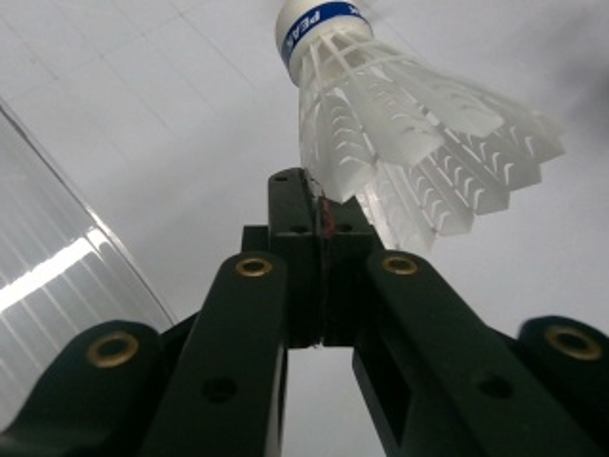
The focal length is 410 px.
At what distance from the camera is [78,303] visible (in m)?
0.190

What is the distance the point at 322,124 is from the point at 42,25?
0.769ft

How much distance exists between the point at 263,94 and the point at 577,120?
0.782 feet

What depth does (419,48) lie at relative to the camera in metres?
0.306

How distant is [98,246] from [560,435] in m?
0.203

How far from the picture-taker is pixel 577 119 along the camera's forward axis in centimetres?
32.0

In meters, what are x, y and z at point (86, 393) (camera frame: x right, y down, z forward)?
(-0.029, 0.022, 0.053)

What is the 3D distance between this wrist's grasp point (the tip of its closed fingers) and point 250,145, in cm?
14.6

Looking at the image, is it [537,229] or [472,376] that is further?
[537,229]

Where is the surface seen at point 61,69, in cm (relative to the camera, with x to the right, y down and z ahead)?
(-14.0, -9.2, 23.0)

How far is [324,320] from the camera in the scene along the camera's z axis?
0.090 m

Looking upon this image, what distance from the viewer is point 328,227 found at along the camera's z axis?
92 mm

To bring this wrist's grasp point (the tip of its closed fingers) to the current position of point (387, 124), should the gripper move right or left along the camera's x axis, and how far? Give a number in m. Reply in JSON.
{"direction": "right", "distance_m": 0.019}

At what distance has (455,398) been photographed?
5.2 cm

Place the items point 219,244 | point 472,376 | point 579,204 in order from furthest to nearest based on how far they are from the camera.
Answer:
1. point 579,204
2. point 219,244
3. point 472,376

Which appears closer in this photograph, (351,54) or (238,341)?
(238,341)

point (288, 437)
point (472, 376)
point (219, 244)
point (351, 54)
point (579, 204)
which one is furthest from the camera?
point (579, 204)

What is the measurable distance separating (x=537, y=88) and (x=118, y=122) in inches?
11.82

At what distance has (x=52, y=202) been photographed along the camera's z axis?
0.203m

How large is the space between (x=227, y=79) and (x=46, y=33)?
109 millimetres

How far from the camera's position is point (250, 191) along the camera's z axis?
23.3 centimetres

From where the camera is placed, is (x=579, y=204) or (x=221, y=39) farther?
(x=579, y=204)

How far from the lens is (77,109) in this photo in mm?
224

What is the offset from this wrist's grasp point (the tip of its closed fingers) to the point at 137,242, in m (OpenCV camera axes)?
(-0.084, 0.012, 0.099)

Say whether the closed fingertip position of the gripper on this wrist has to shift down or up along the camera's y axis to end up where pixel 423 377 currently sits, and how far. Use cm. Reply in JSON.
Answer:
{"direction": "down", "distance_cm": 2.6}

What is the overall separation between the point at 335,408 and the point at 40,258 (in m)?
0.162

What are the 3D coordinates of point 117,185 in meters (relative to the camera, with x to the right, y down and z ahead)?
(-0.100, -0.023, 0.214)
